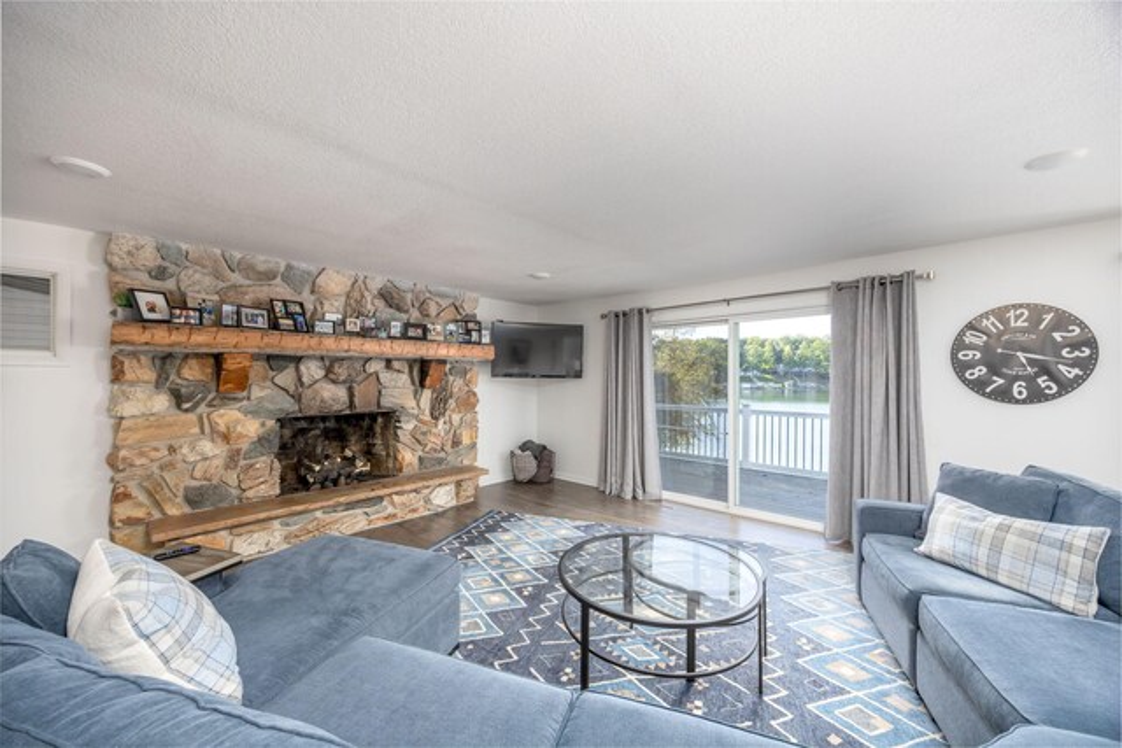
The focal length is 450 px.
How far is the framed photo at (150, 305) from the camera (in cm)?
290.4
